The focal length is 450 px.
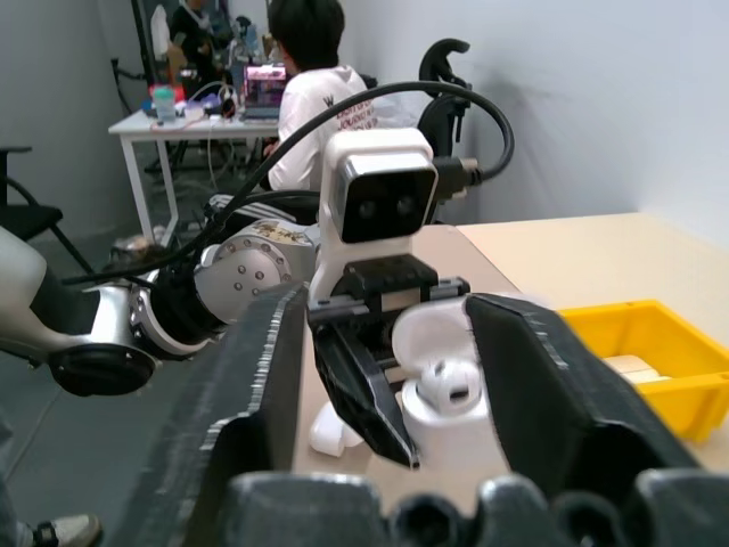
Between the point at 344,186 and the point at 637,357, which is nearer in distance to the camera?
the point at 344,186

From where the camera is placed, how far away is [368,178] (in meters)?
0.18

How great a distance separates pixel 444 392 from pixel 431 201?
9.8 centimetres

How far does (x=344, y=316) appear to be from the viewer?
0.592 ft

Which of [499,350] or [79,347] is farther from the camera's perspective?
[79,347]

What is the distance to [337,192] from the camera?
0.613 ft

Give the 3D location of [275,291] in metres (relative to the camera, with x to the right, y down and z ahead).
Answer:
(-0.016, 0.003, 0.087)

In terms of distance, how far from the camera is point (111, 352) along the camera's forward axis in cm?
30.7

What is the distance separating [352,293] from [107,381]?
0.23 m

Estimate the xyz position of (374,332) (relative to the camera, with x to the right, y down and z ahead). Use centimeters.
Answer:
(0.7, 2.4, 18.9)

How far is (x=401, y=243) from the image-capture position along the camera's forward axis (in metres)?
0.21

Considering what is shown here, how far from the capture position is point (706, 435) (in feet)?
1.22

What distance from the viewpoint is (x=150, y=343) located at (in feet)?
1.05

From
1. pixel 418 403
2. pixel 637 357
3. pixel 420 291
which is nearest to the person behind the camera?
pixel 418 403

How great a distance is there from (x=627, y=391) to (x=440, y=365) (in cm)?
9.4

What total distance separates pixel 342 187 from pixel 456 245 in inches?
22.48

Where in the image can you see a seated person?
[313,91]

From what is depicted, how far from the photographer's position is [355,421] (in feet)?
0.52
